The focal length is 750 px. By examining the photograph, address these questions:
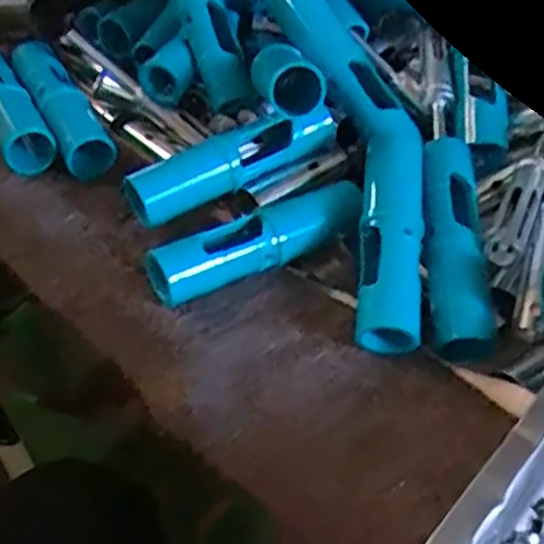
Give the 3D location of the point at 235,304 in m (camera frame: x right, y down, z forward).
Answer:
(-0.018, 0.016, 0.373)

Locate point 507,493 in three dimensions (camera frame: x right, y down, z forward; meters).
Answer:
(0.085, 0.080, 0.275)

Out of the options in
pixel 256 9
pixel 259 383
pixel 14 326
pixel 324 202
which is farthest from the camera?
pixel 14 326

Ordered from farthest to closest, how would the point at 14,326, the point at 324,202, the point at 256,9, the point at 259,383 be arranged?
the point at 14,326, the point at 256,9, the point at 324,202, the point at 259,383

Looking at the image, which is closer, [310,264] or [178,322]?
[178,322]

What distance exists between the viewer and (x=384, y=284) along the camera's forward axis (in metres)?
0.350

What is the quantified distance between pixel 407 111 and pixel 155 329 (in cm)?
20.2

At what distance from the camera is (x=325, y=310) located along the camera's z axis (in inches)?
14.76

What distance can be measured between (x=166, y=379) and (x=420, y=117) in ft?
0.708

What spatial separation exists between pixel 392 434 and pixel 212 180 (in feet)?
0.541

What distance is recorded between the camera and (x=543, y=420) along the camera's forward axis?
29.4cm

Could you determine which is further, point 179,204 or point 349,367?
point 179,204

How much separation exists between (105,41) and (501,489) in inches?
15.38

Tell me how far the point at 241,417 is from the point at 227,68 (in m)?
0.218

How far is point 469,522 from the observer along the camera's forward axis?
26.5cm

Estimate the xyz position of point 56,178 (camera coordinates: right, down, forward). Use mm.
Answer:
(-126, -55, 434)

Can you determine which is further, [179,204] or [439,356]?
[179,204]

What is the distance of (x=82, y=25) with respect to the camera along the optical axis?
514 millimetres

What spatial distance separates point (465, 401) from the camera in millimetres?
346

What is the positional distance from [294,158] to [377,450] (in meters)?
0.178

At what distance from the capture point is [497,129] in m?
0.426

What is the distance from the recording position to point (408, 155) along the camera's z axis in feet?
1.309

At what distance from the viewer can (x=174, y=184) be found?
1.285 ft
